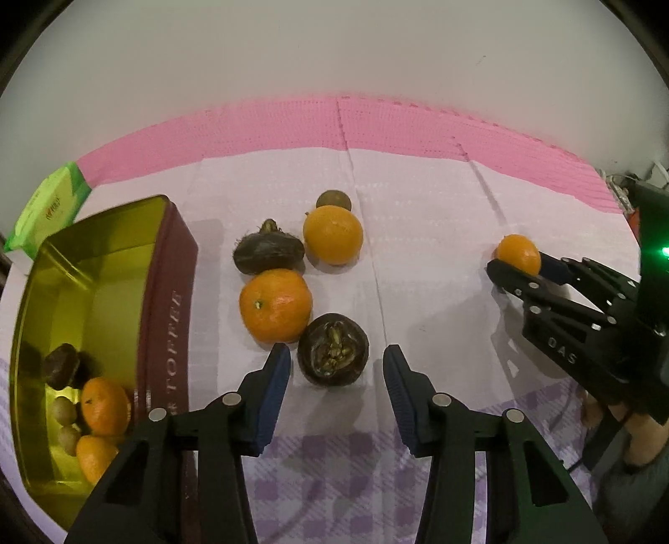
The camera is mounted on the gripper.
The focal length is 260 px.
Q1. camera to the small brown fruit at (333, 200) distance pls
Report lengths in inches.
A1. 7.0in

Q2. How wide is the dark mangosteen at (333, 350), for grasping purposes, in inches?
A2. 1.5in

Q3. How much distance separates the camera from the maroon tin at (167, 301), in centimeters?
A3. 12.3cm

